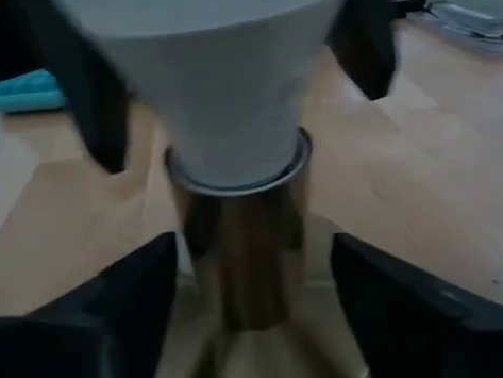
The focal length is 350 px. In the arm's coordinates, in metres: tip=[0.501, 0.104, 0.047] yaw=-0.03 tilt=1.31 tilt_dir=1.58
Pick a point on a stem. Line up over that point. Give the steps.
Stem: at (239, 240)
Where the gripper would land: (254, 248)
Error right in the picture ≈ -0.004 m
Error up in the picture ≈ -0.002 m
Picture right, in the arm's axes = (cos(yaw), sin(yaw)) = (cos(-0.03), sin(-0.03)) = (1.000, -0.030)
Picture up, in the arm's axes = (-sin(yaw), cos(yaw)) = (0.030, 1.000)
Move = error right · picture right + error up · picture up = -0.004 · (1.000, -0.030) + (-0.002) · (0.030, 1.000) = (-0.004, -0.002) m
Goal = tip + move = (0.501, 0.104) + (-0.004, -0.002) = (0.497, 0.102) m
Distance to move = √((-0.004)² + (-0.002)²) = 0.004 m
Lined up already (within 0.02 m)? 0.004 < 0.02, so yes
